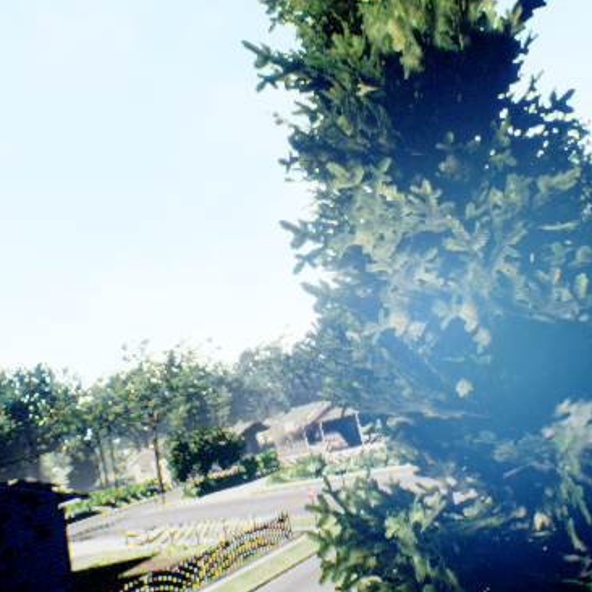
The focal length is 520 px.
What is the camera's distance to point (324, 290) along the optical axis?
7.92 metres

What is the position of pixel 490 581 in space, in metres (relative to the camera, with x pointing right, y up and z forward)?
(2.84, -4.11, 7.13)

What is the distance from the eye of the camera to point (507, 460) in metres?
6.36

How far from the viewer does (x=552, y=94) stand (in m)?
8.50

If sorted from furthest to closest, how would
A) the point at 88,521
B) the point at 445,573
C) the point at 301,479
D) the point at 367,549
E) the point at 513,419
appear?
the point at 88,521
the point at 301,479
the point at 513,419
the point at 367,549
the point at 445,573

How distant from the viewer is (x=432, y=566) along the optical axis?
6.81 m

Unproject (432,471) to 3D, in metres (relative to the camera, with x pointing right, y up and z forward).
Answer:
(2.26, -2.84, 8.16)

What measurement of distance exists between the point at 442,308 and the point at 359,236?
6.36 ft

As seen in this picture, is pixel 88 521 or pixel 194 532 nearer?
pixel 194 532

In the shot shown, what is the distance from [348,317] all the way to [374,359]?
779 millimetres

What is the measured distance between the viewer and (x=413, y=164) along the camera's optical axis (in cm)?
843

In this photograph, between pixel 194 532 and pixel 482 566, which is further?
pixel 194 532

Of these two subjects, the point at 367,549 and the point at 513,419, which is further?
the point at 513,419

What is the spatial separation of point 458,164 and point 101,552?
127 ft

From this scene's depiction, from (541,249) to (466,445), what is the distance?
3480mm

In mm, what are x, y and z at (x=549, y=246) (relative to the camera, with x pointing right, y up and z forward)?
(3713, 723, 7119)

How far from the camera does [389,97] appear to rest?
790 centimetres

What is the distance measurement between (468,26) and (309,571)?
18709 mm

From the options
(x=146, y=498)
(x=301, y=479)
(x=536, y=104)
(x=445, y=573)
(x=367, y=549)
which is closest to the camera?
(x=445, y=573)

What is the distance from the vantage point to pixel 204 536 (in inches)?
1185

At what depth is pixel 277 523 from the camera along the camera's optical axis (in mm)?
25156

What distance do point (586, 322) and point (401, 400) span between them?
2795 millimetres

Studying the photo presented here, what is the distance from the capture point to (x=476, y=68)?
766 cm
